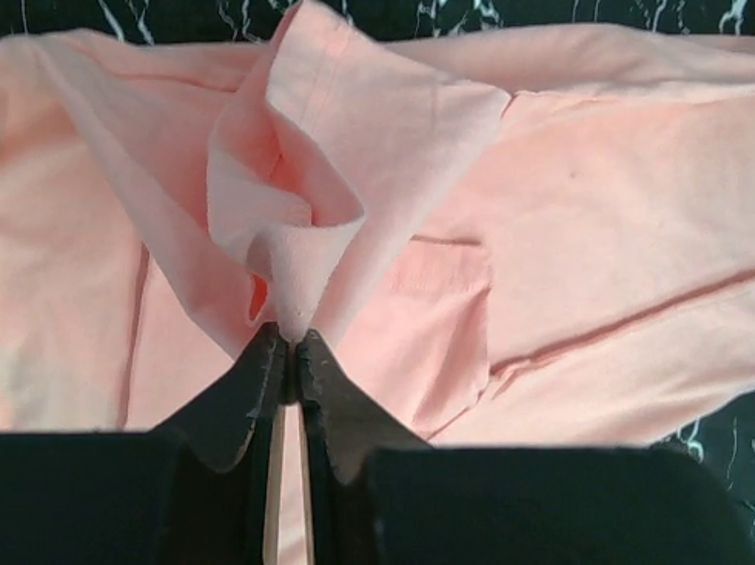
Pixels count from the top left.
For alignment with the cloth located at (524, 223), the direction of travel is right.
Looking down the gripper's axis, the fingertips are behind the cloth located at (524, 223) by 15.0 centimeters.
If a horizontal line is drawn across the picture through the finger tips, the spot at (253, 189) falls above it.
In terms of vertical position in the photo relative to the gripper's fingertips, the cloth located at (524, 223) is further up.
